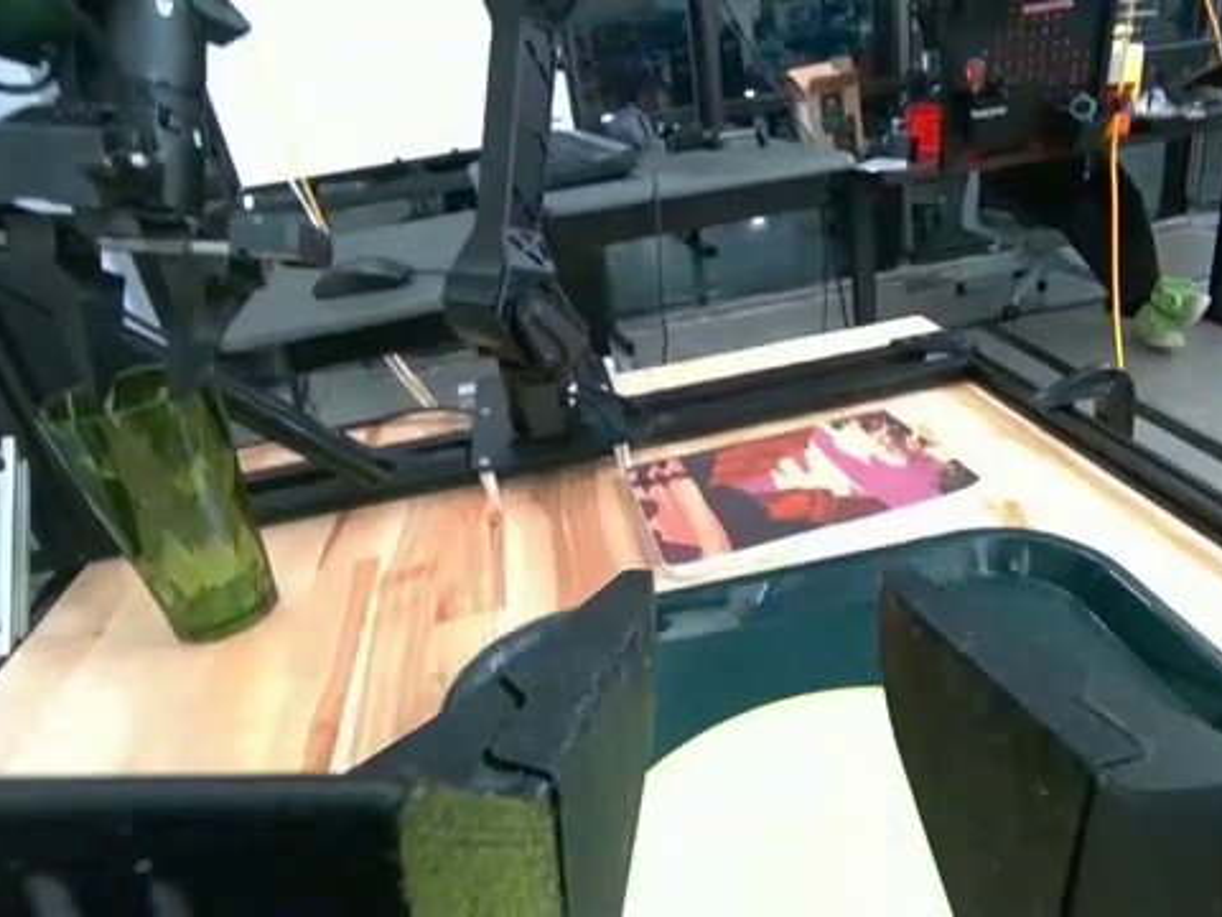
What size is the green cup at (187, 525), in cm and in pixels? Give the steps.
Physical size ≈ 16.4 cm
Edges: (114, 379), (240, 630)
Size in the image = √((240 - 114)² + (630 - 379)²) = 281 px
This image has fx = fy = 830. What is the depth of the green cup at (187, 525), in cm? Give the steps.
Distance from the camera = focal length · physical size / size in the image = 830 · 16.4 / 281 = 48.4 cm
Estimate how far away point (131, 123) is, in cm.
38.4
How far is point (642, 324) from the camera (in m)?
3.254
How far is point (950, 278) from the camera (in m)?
3.498
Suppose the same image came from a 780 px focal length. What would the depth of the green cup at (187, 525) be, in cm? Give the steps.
Distance from the camera = focal length · physical size / size in the image = 780 · 16.4 / 281 = 45.5 cm
